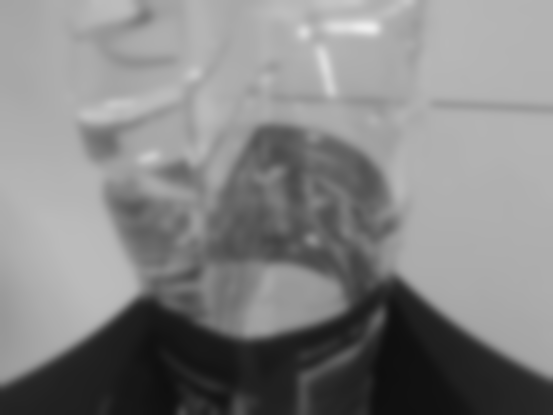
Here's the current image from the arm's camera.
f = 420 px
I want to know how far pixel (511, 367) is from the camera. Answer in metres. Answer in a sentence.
Pixel (511, 367) sits 0.068 meters from the camera.

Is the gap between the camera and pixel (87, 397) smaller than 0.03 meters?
no

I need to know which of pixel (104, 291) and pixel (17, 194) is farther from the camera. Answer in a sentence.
In terms of distance to the camera, between pixel (104, 291) and pixel (17, 194) the larger belongs to pixel (104, 291).

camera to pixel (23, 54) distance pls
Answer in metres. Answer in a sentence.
From where the picture was taken, pixel (23, 54) is about 0.234 meters away.

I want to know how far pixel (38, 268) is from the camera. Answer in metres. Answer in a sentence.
Pixel (38, 268) is at a depth of 0.248 meters.

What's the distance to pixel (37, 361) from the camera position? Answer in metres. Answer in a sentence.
Seen from the camera, pixel (37, 361) lies at a depth of 0.248 meters.

